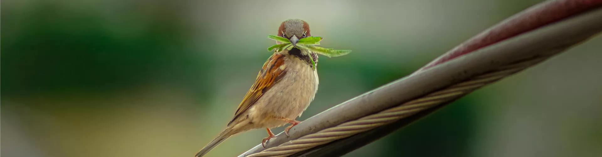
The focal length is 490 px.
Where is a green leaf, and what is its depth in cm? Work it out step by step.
Pixel: (324, 51)
Opposite edges: (297, 46), (350, 52)
Size in the image = √((350 − 297)² + (52 − 46)²) = 53 px
True size ≈ 4.4 cm
Depth = focal length × true size / size in the image = 490 × 4.4 / 53 = 40.7 cm
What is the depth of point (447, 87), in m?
0.327
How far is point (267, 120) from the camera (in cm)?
52.3
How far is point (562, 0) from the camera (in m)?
0.305
